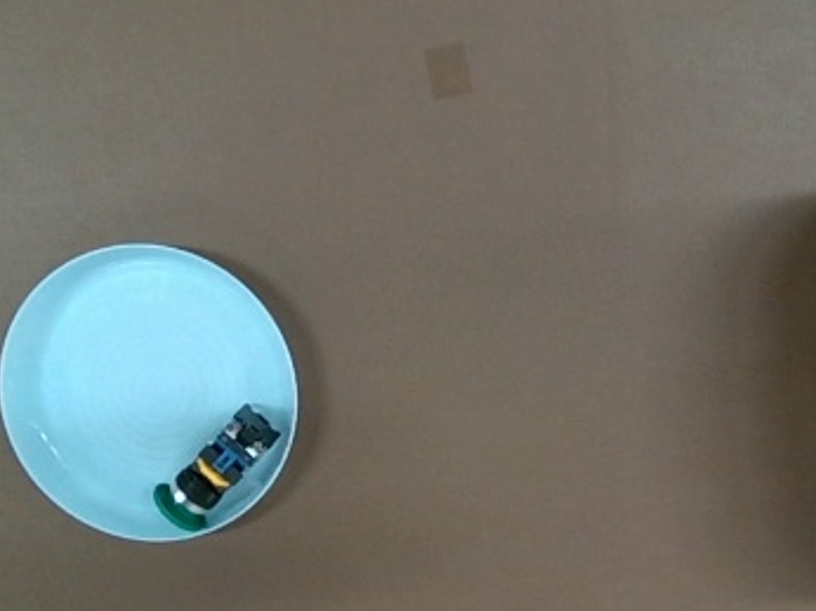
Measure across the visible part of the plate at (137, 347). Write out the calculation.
Physical span ≈ 18.3 cm
Edges: (148, 246), (148, 541)
Span in the image = 541 − 246 = 295 px
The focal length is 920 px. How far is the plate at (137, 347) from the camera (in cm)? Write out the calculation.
Depth = focal length × physical span ÷ span in the image = 920 × 18.3 ÷ 295 = 57.1 cm
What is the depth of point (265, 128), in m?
0.545
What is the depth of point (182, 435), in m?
0.576
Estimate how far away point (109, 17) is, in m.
0.537
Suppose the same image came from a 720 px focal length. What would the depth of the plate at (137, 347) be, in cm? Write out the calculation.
Depth = focal length × physical span ÷ span in the image = 720 × 18.3 ÷ 295 = 44.7 cm
